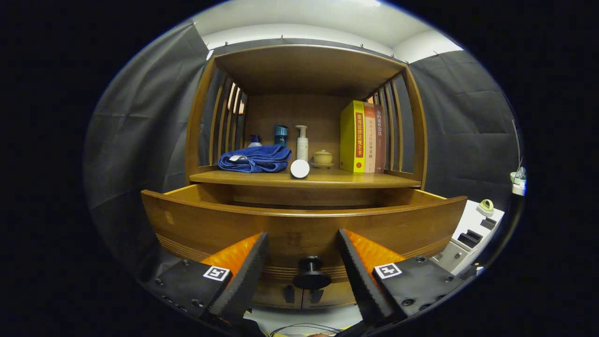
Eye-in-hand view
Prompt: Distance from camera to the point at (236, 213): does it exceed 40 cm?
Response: Nope

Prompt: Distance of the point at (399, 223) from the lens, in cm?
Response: 15.5 cm

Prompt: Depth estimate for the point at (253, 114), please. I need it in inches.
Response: 25.4 in

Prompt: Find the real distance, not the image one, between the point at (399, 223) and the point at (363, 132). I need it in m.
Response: 0.408 m

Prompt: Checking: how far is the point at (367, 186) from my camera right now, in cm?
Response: 29.7 cm

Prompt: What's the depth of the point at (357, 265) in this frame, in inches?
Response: 3.2 in

